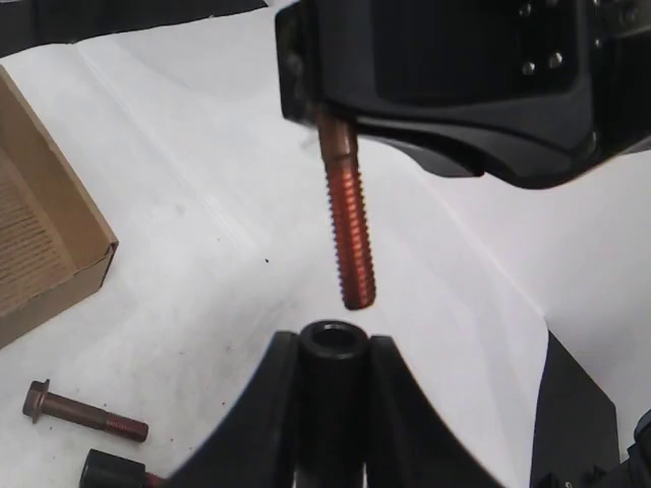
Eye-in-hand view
Report the point-to-point distance between the bolt @ (x=346, y=229) and point (x=319, y=467). I need it in mm. Leave out the unit. 47
What distance separates the bolt @ (x=346, y=229) from the camera (mm)? Leave out the unit. 103
Which is closer: point (x=223, y=235), point (x=319, y=467)? point (x=319, y=467)
Camera distance of point (x=573, y=449) (mm)? Leave out the unit. 458
How far from the camera would you say the upright sleeve @ (x=335, y=402) is (mm)? Leave out the unit. 97
Point (x=322, y=31) is how far from the camera (mm)? Leave out the unit. 90
Is point (x=247, y=151) further away from the camera than point (x=42, y=375)? (Y/N) Y.
